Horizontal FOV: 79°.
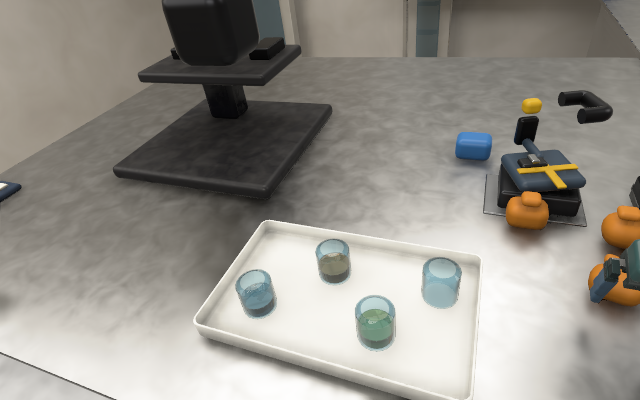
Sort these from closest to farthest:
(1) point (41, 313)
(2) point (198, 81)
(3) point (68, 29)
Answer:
(1) point (41, 313) → (2) point (198, 81) → (3) point (68, 29)

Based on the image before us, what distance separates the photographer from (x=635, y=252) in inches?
18.26

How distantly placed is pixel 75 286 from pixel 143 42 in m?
3.07

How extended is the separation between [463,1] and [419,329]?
9.485ft

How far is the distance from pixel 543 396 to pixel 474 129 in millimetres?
722

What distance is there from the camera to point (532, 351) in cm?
55.1

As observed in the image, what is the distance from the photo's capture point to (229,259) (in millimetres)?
769

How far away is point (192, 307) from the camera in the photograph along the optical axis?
26.95 inches

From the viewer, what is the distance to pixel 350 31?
3.23 m

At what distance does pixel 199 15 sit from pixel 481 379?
0.74 meters

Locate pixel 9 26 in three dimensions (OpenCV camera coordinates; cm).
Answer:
(-185.7, -103.8, 233.7)

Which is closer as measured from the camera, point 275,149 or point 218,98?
point 275,149

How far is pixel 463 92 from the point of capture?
1.25 meters

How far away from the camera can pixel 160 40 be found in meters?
3.43

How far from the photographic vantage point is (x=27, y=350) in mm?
653

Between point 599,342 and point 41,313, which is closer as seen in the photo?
point 599,342

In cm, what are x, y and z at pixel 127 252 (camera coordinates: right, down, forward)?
(-40.5, 11.0, 82.2)

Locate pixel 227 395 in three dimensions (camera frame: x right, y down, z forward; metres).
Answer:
(-0.131, 0.276, 0.552)

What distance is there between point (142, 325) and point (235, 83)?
584 millimetres

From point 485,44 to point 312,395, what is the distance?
120.47 inches

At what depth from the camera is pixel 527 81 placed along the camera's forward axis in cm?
125.8

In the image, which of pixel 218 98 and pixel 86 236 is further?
pixel 218 98

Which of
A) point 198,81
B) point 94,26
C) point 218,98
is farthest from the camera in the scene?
point 94,26
